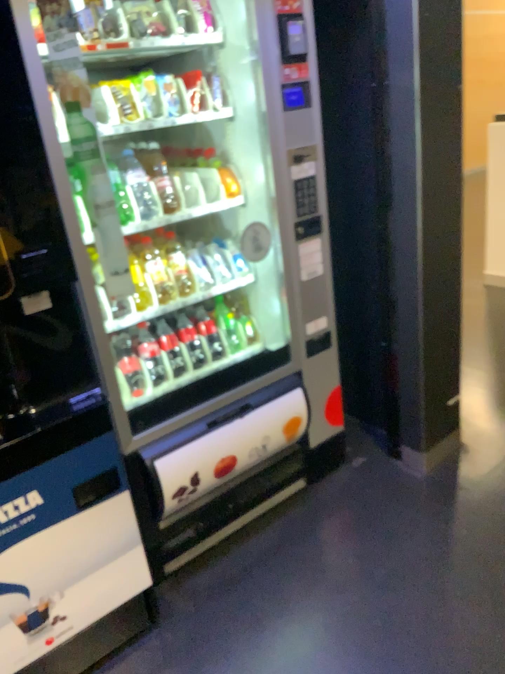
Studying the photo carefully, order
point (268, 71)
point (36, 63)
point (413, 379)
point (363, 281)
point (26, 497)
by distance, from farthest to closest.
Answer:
1. point (363, 281)
2. point (413, 379)
3. point (268, 71)
4. point (26, 497)
5. point (36, 63)

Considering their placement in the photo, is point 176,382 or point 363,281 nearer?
point 176,382

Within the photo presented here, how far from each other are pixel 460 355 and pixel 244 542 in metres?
1.67

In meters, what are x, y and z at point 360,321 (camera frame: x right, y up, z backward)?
(0.45, 0.03, -2.33)

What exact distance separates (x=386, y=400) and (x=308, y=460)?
15.9 inches

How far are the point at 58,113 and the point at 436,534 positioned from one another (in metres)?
1.69

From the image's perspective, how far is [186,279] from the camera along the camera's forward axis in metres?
1.87

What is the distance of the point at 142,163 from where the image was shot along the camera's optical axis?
1.79 m

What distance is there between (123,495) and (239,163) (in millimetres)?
1085

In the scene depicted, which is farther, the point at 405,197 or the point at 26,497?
the point at 405,197

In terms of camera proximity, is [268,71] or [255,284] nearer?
[268,71]

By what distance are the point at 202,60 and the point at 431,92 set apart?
757 mm

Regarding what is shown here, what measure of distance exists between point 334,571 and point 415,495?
1.56 feet

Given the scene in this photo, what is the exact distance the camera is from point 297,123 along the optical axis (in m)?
1.78

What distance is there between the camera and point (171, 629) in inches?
65.6

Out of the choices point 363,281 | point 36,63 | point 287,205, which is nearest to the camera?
point 36,63

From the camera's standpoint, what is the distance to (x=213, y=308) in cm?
217

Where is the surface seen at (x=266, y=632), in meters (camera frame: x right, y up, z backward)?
(0.04, -0.86, -1.61)

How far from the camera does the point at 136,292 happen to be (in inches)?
72.0

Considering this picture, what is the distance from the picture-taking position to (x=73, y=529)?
143 cm

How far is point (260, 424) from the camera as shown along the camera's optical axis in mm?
1840

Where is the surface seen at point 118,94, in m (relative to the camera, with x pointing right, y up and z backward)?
(-0.38, 0.67, -1.62)

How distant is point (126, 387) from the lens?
1.82m
